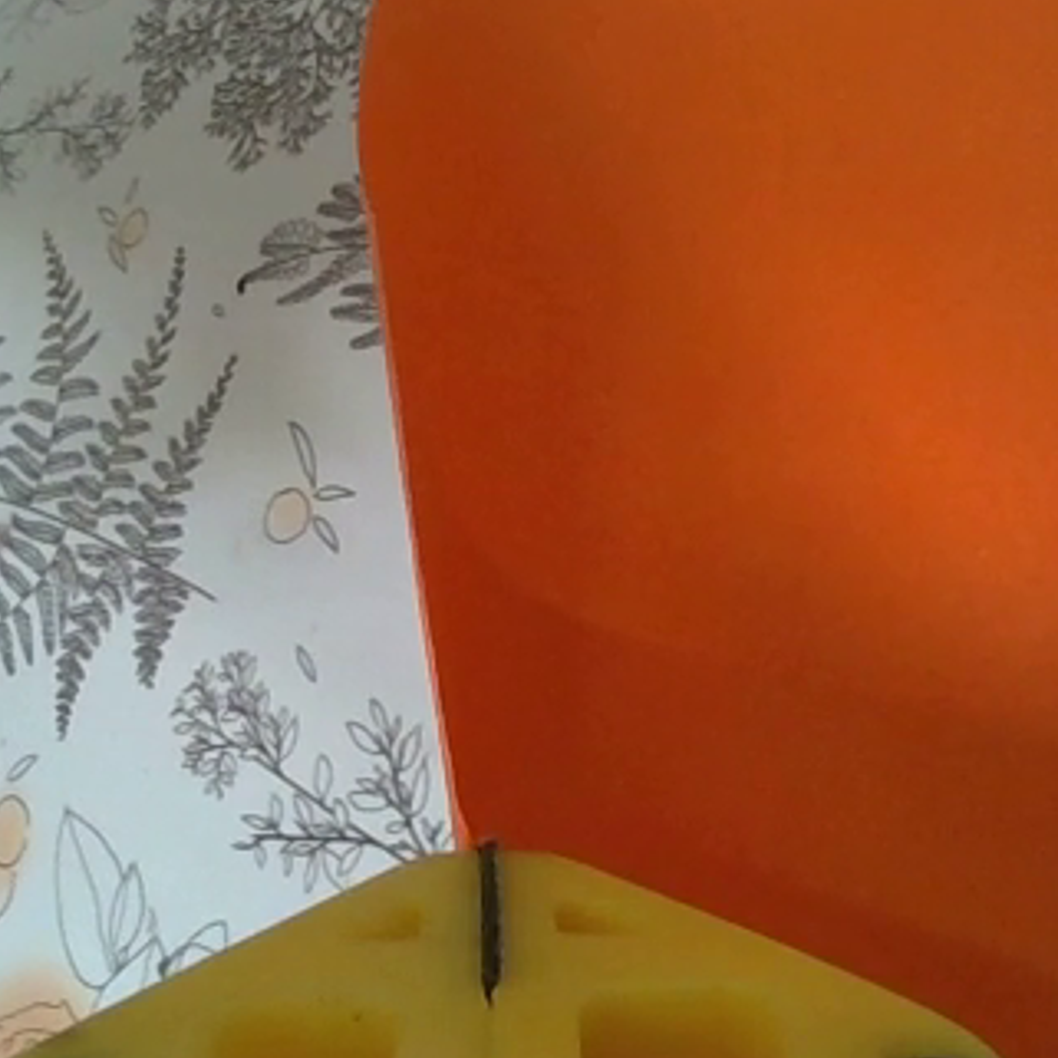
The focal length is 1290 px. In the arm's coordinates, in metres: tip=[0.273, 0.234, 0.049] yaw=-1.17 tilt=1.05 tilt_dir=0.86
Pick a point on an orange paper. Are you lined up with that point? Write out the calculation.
Orange paper: at (753, 179)
Where the gripper would land, going straight down: (730, 944)
Offset right in the image: about 0.014 m
Offset up in the image: about 0.078 m
Image right, in the arm's axes = (cos(yaw), sin(yaw)) = (cos(-1.17), sin(-1.17)) = (0.390, -0.921)
Image up, in the arm's axes = (-sin(yaw), cos(yaw)) = (0.921, 0.390)
Move = offset right * image right + offset up * image up = 0.014 * (0.390, -0.921) + 0.078 * (0.921, 0.390) = (0.077, 0.018) m
New position = tip + move = (0.273, 0.234) + (0.077, 0.018) = (0.350, 0.252) m
Distance to move = sqrt(0.077^2 + 0.018^2) = 0.079 m
Lined up (within 0.02 m)? 0.079 >= 0.02, so no
